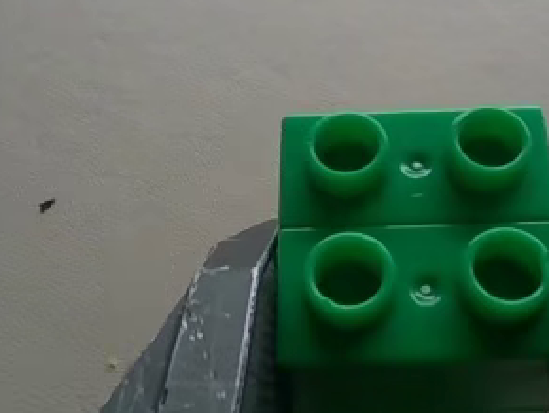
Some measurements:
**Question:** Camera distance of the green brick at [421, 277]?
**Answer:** I'd estimate 76mm.

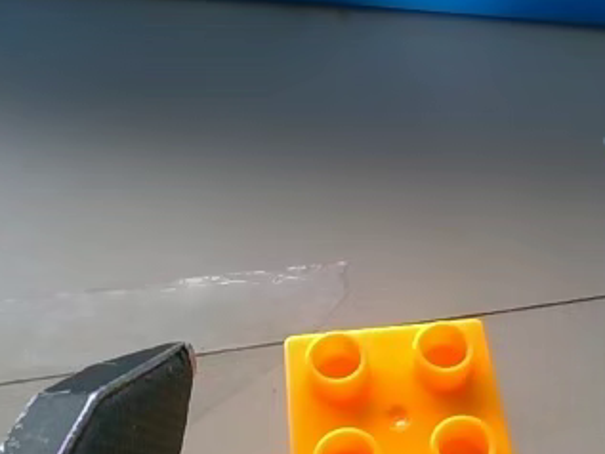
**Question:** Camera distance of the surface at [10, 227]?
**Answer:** I'd estimate 178mm.

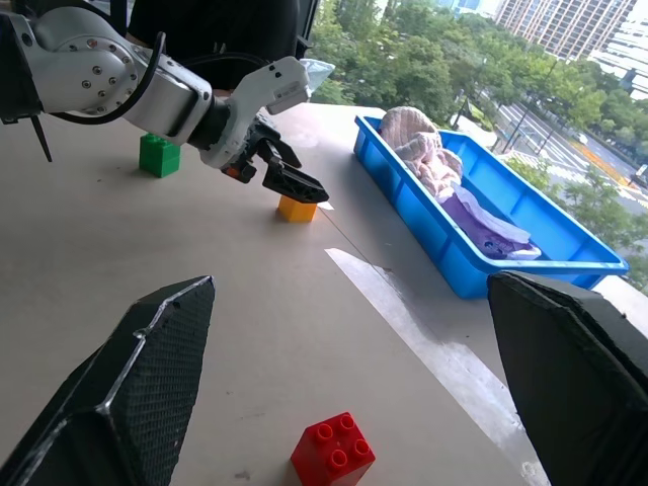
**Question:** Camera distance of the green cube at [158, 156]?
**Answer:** I'd estimate 418mm.

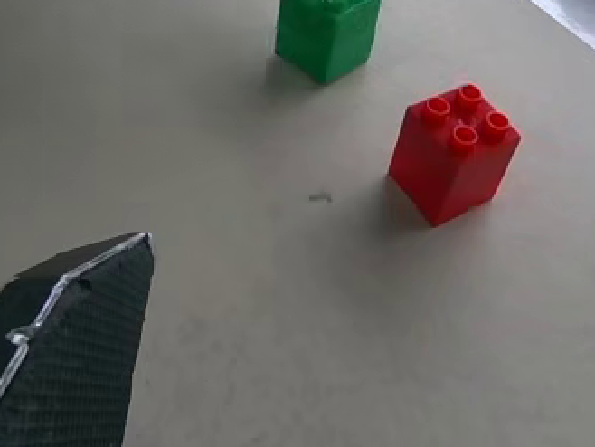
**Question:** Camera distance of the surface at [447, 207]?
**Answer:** I'd estimate 254mm.

